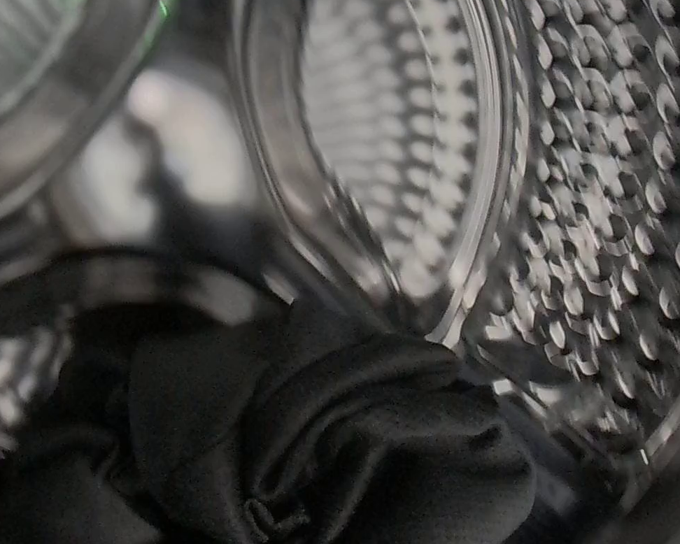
what is distance between the spot at pixel (x=605, y=328) and the spot at pixel (x=518, y=338)
A: 6.8 cm
B: 11.9 cm
-> A
Depth to the spot at pixel (x=566, y=317), please.
A: 37.0 cm
B: 22.4 cm
-> B
depth check: the spot at pixel (x=474, y=284) vs the spot at pixel (x=534, y=362), which is farther
A: the spot at pixel (x=474, y=284)
B: the spot at pixel (x=534, y=362)
-> A
In this photo, does the spot at pixel (x=75, y=63) lie less than 6 cm from the point the shot was taken from?
A: Yes
B: No
-> B
What's the camera depth reading for the spot at pixel (x=518, y=338)?
A: 25.7 cm
B: 128.6 cm
C: 75.2 cm
D: 44.0 cm
-> A
Along the viewing direction, how far away is the spot at pixel (x=560, y=258)?
A: 6.4 cm
B: 3.4 cm
C: 23.1 cm
D: 12.1 cm
-> C
Compute the depth of the spot at pixel (x=605, y=328) in camera coordinates.
A: 12.1 cm
B: 19.9 cm
-> B
